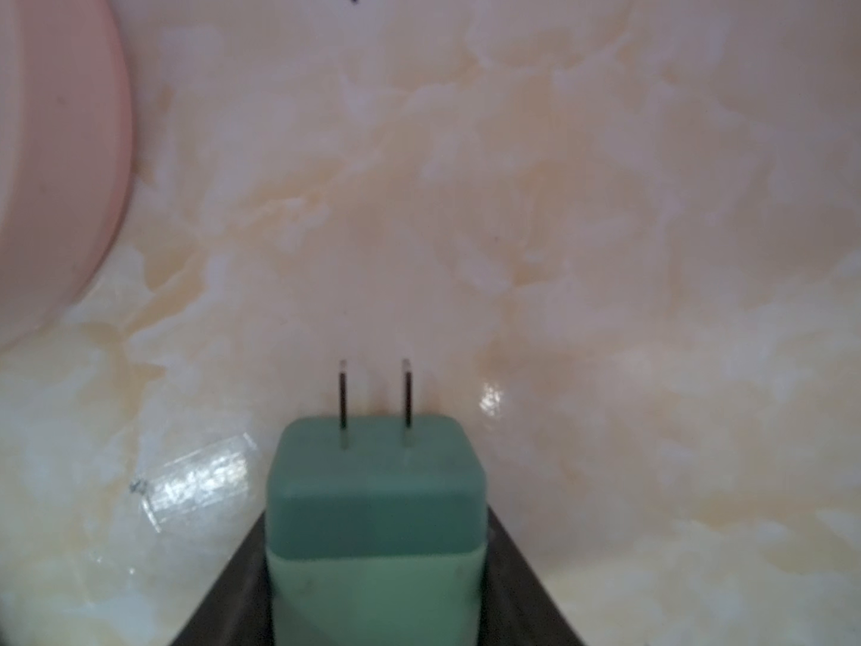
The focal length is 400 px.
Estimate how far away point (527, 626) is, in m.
0.061
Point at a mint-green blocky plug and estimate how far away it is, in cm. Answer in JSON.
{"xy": [378, 483], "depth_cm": 7.0}
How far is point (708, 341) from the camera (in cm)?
9.7
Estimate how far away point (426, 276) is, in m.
0.091
